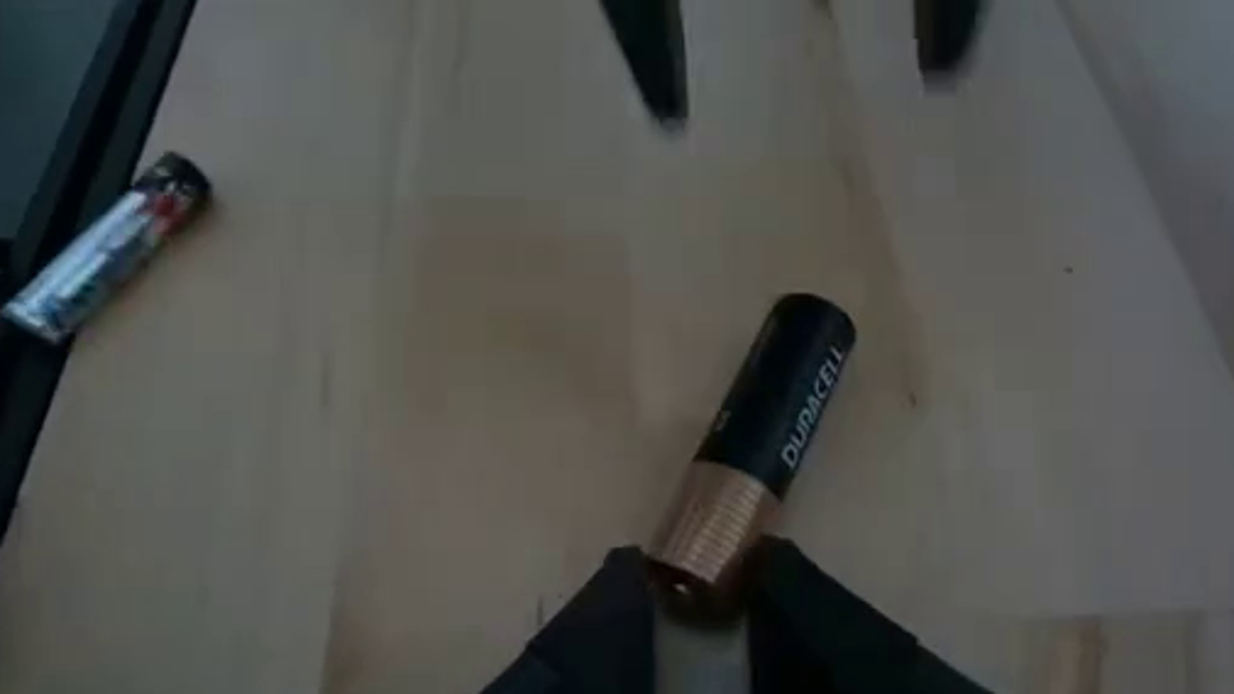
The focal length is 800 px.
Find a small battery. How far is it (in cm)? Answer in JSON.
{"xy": [167, 196], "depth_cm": 14.5}
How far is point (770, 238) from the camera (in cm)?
13.6
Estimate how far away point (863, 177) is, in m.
0.141
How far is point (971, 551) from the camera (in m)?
0.108
